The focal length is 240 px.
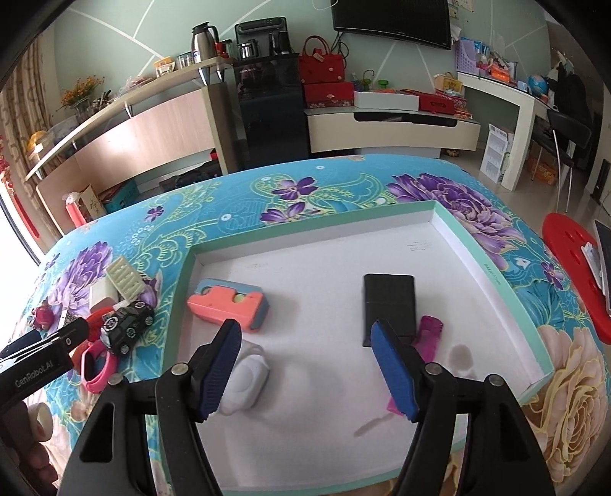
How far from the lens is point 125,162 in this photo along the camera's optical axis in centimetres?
112.7

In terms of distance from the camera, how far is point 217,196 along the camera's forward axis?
1.145 feet

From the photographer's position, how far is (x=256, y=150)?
3.810ft

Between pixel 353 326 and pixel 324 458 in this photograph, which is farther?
pixel 353 326

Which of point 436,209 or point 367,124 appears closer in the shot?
point 436,209

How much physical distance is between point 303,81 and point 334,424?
1.520m

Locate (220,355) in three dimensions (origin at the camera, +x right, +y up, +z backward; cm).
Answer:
(-3.4, -3.7, -8.5)

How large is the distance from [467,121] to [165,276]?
1.896 meters

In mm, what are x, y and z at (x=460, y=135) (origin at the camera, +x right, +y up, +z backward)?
(1116, 912, -1216)

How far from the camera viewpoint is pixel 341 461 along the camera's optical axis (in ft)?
0.369

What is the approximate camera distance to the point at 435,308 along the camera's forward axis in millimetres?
182

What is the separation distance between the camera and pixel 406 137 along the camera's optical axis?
47.95 inches

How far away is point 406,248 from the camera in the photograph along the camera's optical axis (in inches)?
9.25

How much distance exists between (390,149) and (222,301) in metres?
1.488

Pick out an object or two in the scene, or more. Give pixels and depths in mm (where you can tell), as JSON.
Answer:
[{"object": "black charger", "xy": [390, 301], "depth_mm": 162}, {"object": "red stool", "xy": [573, 275]}, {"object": "pink lighter", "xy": [430, 336], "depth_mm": 154}, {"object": "white tray", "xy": [325, 263], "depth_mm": 234}]

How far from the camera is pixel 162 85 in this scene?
85.0 centimetres

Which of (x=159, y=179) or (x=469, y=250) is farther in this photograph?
(x=159, y=179)

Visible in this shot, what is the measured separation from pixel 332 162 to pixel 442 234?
230 millimetres
